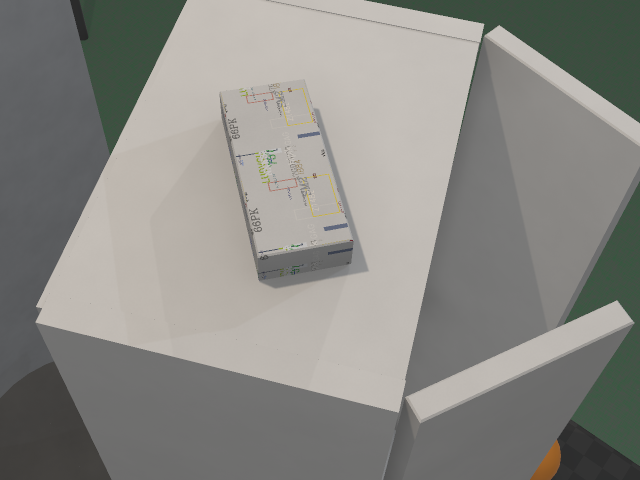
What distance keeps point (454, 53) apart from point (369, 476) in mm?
247

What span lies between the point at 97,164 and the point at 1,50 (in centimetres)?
33.1

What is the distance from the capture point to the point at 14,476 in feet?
3.279

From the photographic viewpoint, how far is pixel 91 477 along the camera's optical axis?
3.294 ft

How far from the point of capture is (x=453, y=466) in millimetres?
498

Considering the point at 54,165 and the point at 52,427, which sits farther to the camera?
the point at 54,165

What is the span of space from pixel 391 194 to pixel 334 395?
4.65 inches

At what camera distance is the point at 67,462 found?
1013mm

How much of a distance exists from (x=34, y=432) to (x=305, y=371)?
70.8 cm

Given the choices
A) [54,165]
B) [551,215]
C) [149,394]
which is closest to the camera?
[149,394]

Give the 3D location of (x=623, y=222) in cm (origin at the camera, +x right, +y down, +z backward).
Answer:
(73.4, -4.2, -219.7)

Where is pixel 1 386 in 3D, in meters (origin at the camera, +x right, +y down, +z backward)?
(-0.555, 0.255, -1.583)

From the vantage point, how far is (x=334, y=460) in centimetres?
47.7

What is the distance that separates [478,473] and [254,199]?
22.4 cm

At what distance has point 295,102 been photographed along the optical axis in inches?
18.88

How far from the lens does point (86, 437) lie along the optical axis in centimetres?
102.9

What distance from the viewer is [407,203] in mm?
473

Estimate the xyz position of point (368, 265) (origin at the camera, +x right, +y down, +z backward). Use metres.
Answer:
(0.024, 0.013, -0.451)

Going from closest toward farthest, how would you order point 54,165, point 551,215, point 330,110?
1. point 330,110
2. point 551,215
3. point 54,165

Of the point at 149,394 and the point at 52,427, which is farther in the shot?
the point at 52,427

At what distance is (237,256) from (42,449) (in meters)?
0.669

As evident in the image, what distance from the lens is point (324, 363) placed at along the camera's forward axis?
16.54 inches
